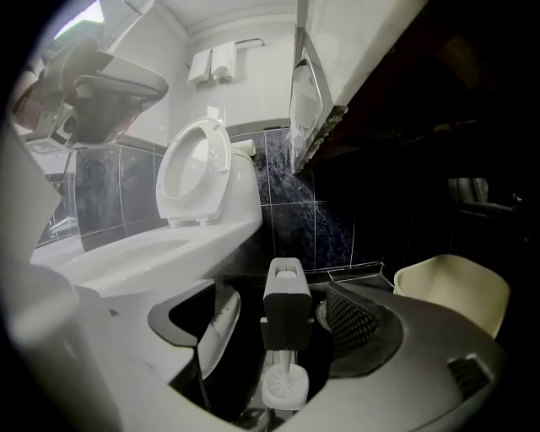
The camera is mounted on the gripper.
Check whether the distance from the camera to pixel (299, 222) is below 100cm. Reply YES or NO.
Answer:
YES
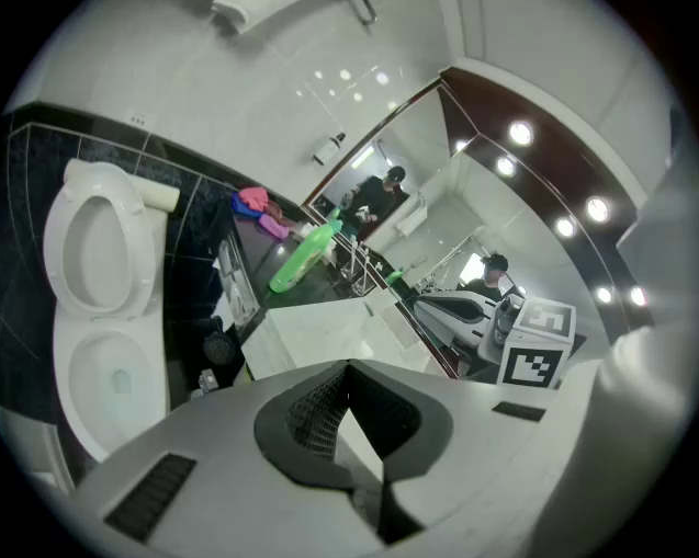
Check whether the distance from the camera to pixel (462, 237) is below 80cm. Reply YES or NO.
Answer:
NO
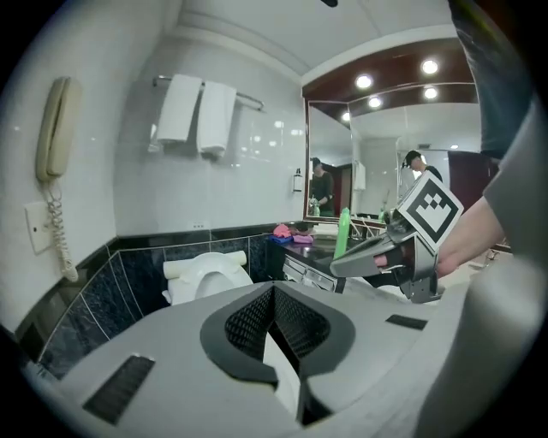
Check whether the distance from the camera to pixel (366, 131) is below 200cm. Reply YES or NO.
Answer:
YES
